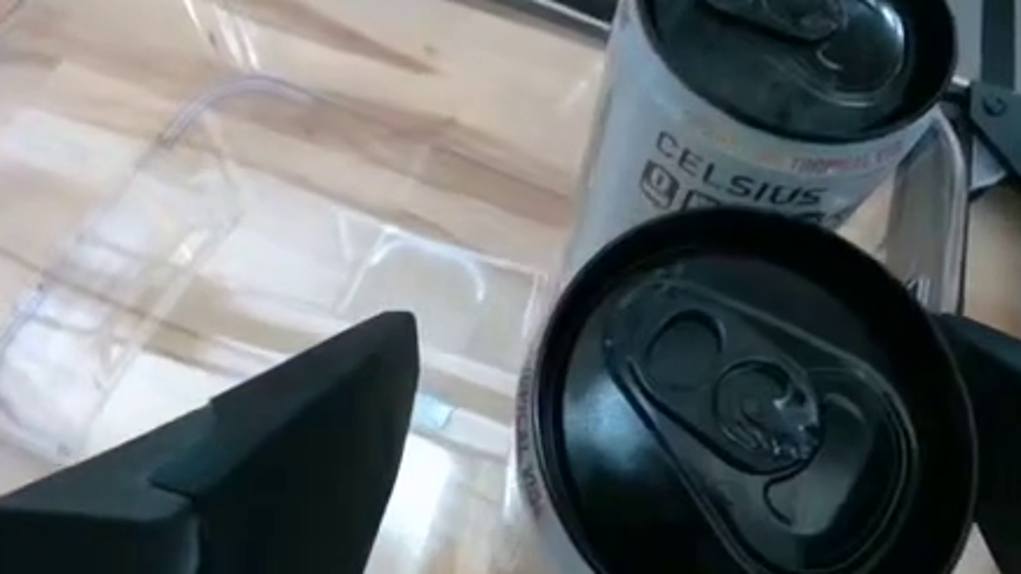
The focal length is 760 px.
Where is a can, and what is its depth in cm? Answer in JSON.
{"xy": [743, 467], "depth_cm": 8.7}
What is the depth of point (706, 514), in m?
0.085
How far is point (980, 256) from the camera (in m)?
0.288
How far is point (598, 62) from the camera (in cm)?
31.9
